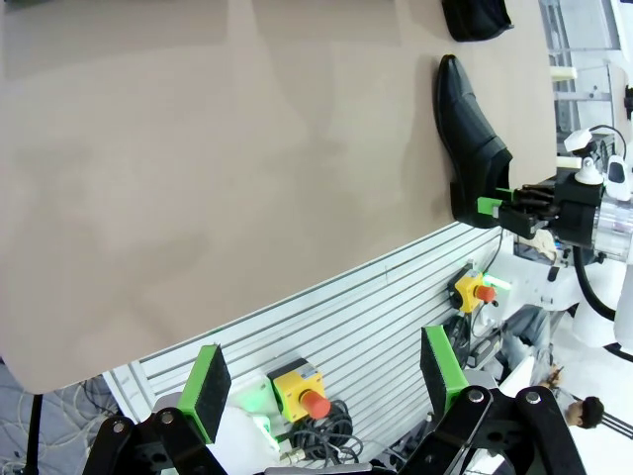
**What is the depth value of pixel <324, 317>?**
62.8 centimeters.

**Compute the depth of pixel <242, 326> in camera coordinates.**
53.5 centimeters.

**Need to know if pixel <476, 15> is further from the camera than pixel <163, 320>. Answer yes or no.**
Yes.

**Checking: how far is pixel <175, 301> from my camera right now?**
32.6 centimeters.

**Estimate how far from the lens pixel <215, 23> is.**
29.3 centimeters.

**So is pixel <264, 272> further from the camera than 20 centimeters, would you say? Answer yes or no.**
Yes.

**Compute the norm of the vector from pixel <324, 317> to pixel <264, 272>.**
27.5 centimeters.

